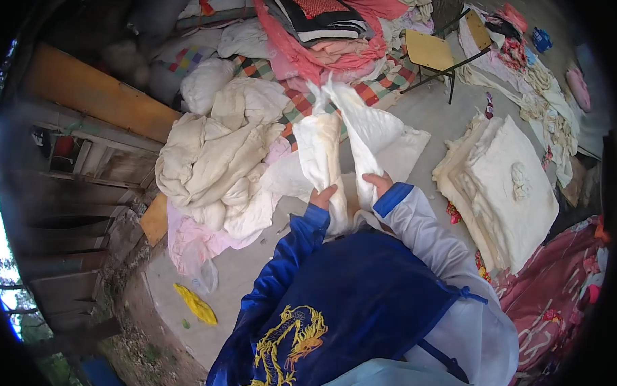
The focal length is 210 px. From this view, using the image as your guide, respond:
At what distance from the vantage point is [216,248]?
1.58m

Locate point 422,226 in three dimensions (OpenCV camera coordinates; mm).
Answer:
(265, 79, 430)

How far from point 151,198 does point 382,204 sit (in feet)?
7.43

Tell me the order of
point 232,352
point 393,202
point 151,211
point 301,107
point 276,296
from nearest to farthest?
point 232,352
point 276,296
point 393,202
point 301,107
point 151,211

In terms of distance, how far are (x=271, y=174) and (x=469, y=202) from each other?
1.27 metres

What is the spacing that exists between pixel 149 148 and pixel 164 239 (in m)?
0.95

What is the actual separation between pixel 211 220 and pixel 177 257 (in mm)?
684

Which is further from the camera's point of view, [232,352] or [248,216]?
[248,216]

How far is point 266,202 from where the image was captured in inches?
59.10

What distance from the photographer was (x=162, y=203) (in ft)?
5.58

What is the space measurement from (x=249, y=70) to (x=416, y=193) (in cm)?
170.3

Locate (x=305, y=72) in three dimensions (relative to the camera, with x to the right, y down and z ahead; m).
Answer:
(-0.014, -0.850, 1.303)

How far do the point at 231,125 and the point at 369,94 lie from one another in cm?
104.4

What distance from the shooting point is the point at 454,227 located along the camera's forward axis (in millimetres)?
1244

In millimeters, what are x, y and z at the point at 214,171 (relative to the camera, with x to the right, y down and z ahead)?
(-602, -134, 1243)

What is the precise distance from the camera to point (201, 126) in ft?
4.20

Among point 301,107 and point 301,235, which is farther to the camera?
point 301,107

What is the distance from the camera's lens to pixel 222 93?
54.36 inches

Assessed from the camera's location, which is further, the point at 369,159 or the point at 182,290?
the point at 182,290

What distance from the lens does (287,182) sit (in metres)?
1.16

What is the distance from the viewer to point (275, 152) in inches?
60.01

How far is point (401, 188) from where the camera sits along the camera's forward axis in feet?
1.62

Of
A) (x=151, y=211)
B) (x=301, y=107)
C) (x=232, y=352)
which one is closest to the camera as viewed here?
(x=232, y=352)
